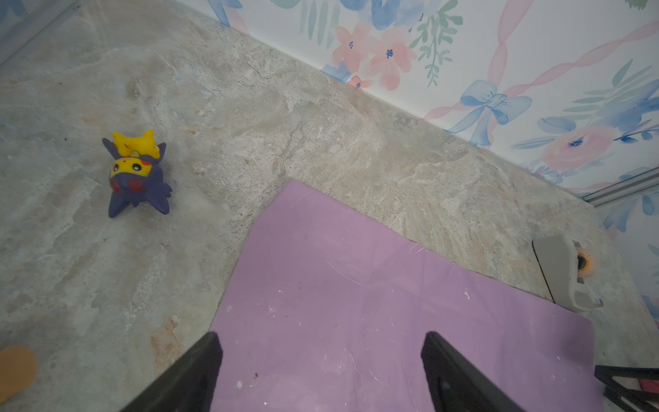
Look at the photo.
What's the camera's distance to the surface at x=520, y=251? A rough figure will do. about 41 centimeters
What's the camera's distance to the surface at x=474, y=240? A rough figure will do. about 37 centimeters
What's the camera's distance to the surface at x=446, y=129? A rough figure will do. about 52 centimeters
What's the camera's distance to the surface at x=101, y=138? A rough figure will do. about 22 centimeters
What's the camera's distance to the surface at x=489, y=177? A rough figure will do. about 48 centimeters
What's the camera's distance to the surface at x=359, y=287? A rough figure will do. about 26 centimeters
